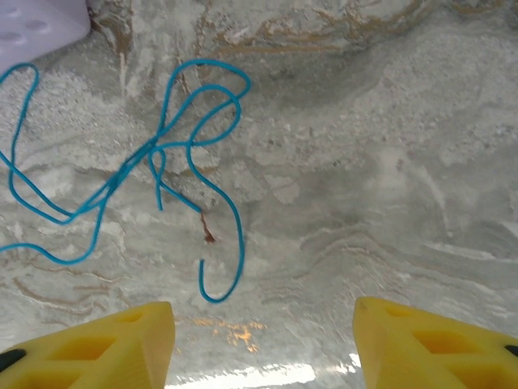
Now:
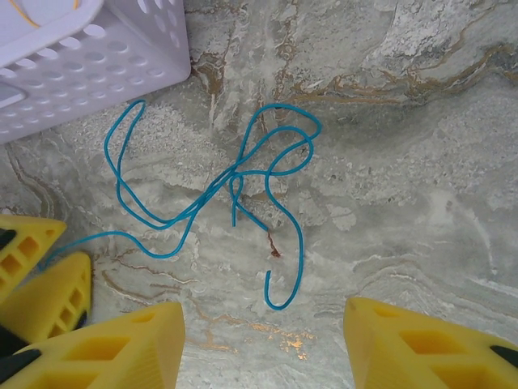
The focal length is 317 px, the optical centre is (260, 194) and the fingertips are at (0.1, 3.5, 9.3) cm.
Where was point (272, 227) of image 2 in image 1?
[206, 207]
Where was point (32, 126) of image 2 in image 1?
out of view
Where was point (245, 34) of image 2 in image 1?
out of view
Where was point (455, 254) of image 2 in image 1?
[408, 218]
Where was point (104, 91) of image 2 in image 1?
out of view
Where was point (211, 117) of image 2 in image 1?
[123, 81]
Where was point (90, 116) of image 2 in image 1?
out of view
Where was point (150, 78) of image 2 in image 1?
[36, 35]
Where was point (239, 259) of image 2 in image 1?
[171, 248]
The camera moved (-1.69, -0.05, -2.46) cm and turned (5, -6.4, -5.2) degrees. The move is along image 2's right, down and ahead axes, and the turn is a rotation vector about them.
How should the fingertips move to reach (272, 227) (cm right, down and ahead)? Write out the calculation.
Match in image 1: (206, 207)
Lens distortion: small
Without the rotation = (206, 207) rotated by (-5, 6.4, 5.2) degrees = (239, 231)
Shift in x = 239 - 272 = -33 px
Pixels from centre = 239 - 260 = -21 px
Depth = (focal length * move right - pixels from centre * move ahead) / shift = (317 * (-1.69) - (-21) * (-2.46)) / (-33) = (-535.73 - 51.66) / (-33) = -587.39 / (-33) = 17.8 cm
Right of the camera = (x - centre x) * depth / focal length = (272 - 260) * 17.8 / 317 = 0.7 cm
Down from the camera = (y - centre y) * depth / focal length = (227 - 194) * 17.8 / 317 = 1.9 cm
From the fingertips = (right, down, depth) - fingertips = (0.7, 1.9, 17.8) - (0.1, 3.5, 9.3) = (0.6, -1.6, 8.5) cm
Is that point where the fingertips would close? no
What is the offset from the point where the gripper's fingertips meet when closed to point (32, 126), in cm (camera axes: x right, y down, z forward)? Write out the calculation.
Match in image 1: out of view, so can't triangulate
Estimated depth ~ 22.6 cm
Right of the camera ~ -16.4 cm
Down from the camera ~ -5.0 cm
From the fingertips = (right, down, depth) - fingertips = (-16.4, -5.0, 22.6) - (0.1, 3.5, 9.3) = (-16.5, -8.5, 13.3) cm
Is that point where the fingertips would close? no
